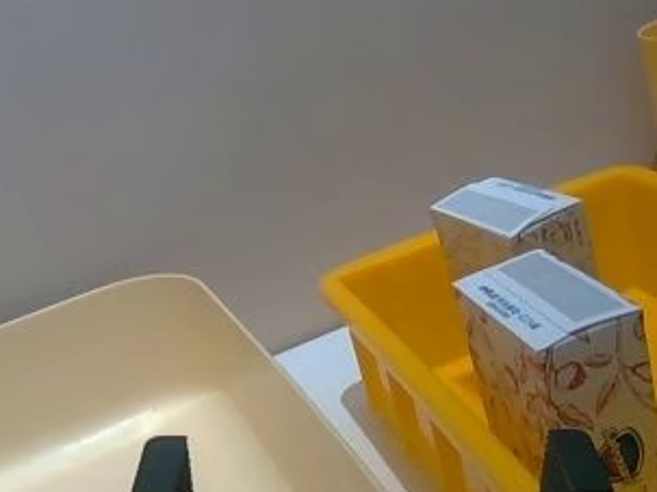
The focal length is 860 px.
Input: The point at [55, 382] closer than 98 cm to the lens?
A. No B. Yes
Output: B
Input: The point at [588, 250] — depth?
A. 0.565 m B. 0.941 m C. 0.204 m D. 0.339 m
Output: D
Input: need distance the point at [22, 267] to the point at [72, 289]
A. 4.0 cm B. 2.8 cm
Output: B
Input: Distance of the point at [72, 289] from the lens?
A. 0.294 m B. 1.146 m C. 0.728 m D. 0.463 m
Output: D
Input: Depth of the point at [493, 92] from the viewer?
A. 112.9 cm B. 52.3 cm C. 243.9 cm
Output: B
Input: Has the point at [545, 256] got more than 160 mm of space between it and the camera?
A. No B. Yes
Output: B
